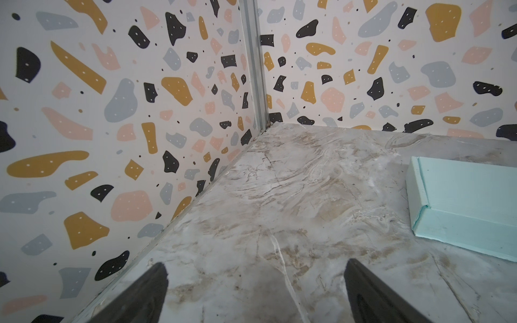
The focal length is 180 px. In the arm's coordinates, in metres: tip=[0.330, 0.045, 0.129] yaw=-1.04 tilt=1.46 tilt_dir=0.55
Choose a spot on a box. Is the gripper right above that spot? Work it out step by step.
Box: at (462, 196)
Going straight down, the gripper lands: below the picture
Offset right in the picture ≈ 0.226 m
Offset up in the picture ≈ 0.101 m
Picture right, in the arm's axes = (cos(yaw), sin(yaw)) = (cos(-1.04), sin(-1.04)) = (0.506, -0.862)
Picture up, in the arm's axes = (-sin(yaw), cos(yaw)) = (0.862, 0.506)
Move = offset right × picture right + offset up × picture up = 0.226 × (0.506, -0.862) + 0.101 × (0.862, 0.506) = (0.201, -0.144) m
New position = tip + move = (0.330, 0.045) + (0.201, -0.144) = (0.531, -0.099) m
Distance to move = √(0.201² + (-0.144)²) = 0.247 m
Lined up (within 0.02 m)? 0.247 ≥ 0.02, so no
